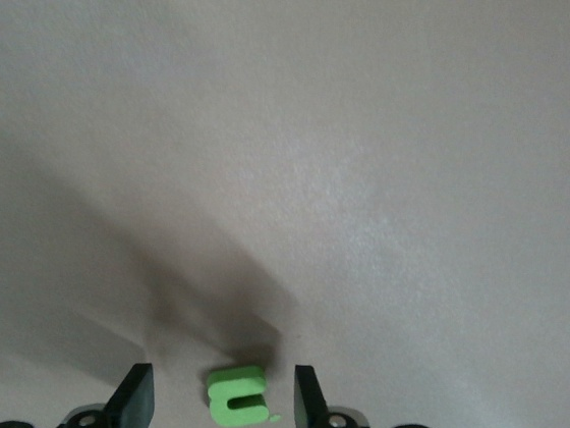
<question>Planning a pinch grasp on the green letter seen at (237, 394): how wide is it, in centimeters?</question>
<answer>Roughly 2.4 centimeters.</answer>
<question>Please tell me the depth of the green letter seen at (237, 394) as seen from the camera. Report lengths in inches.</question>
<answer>About 6.2 inches.</answer>
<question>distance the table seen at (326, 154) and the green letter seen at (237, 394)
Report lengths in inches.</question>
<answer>About 3.9 inches.</answer>
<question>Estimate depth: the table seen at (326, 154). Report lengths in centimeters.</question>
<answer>Estimated at 14.4 centimeters.</answer>
